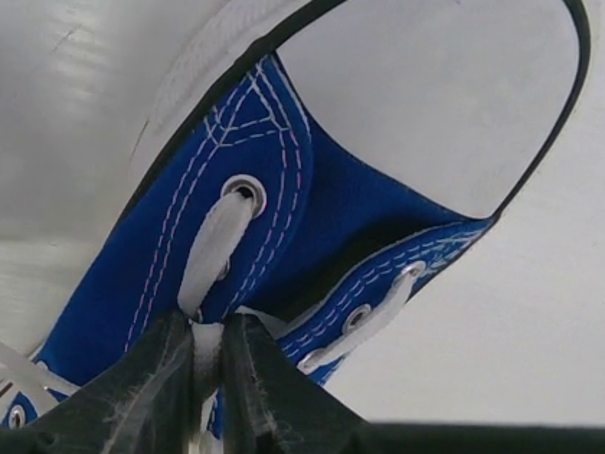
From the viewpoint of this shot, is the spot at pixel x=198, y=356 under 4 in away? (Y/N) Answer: N.
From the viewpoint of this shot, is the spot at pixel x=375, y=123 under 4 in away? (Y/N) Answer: N.
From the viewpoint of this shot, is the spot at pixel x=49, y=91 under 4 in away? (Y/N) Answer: N.
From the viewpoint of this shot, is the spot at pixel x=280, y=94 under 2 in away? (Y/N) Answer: N.
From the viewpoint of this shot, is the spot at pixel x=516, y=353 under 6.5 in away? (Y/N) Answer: N.
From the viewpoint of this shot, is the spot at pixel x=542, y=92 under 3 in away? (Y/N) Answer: N.
